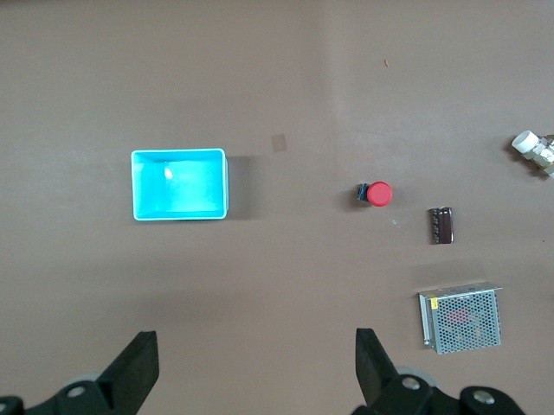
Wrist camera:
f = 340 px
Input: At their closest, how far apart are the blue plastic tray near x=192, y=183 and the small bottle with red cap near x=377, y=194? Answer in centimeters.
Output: Approx. 21.3 cm
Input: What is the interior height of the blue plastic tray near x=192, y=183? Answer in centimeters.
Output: Approx. 6.9 cm
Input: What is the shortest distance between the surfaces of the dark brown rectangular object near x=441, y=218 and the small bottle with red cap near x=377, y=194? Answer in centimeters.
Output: Approx. 10.8 cm
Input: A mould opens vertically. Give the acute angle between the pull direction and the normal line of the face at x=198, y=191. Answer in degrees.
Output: Approx. 0 degrees
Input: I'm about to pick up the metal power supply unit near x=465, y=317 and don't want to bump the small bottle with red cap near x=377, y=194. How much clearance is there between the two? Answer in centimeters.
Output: Approx. 18.1 cm
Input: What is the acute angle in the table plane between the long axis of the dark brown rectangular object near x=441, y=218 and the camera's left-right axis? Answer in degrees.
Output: Approx. 85 degrees
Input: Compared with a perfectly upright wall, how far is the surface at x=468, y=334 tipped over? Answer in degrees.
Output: Approx. 89 degrees
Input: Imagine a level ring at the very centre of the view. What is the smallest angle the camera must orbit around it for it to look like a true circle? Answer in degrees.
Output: Approx. 2 degrees
